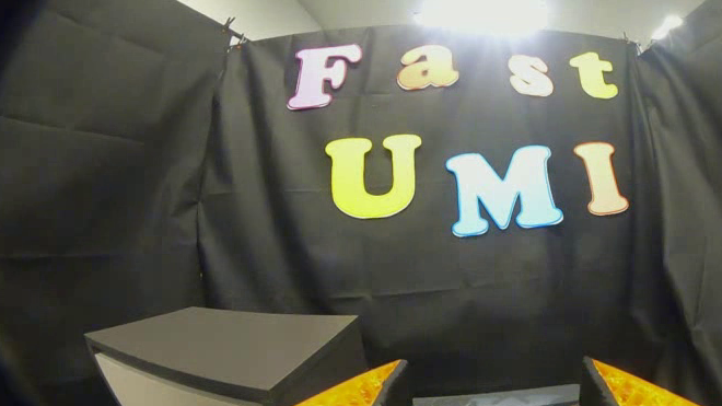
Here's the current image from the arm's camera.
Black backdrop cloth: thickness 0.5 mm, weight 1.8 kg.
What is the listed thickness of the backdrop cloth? 0.5 mm
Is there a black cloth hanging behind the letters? Yes, there is.
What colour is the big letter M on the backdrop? Light blue
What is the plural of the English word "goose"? The plural of "goose" is "geese".
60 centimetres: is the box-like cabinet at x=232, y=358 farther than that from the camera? no
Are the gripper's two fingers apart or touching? Apart
